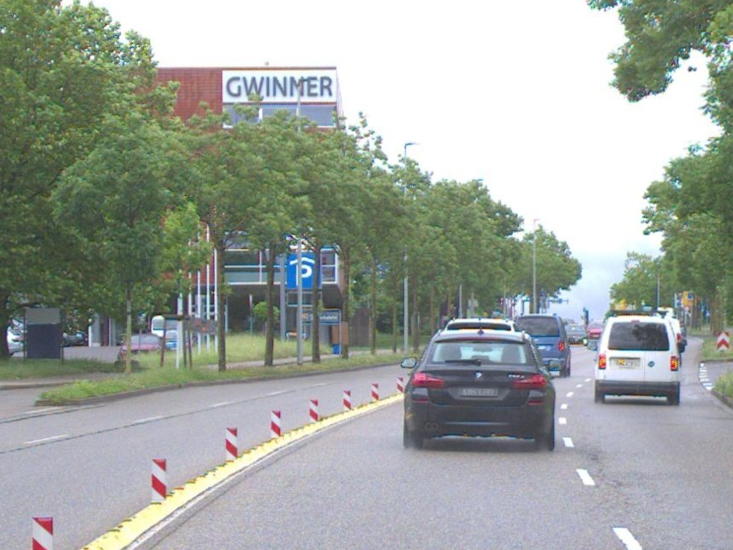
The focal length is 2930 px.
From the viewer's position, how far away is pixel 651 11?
48542 millimetres

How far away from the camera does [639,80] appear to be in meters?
51.8

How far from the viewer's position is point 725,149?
69.3m

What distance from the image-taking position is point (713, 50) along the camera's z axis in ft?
157

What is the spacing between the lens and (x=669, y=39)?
4886 cm

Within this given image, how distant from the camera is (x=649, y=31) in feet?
160

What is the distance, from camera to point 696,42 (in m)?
48.4
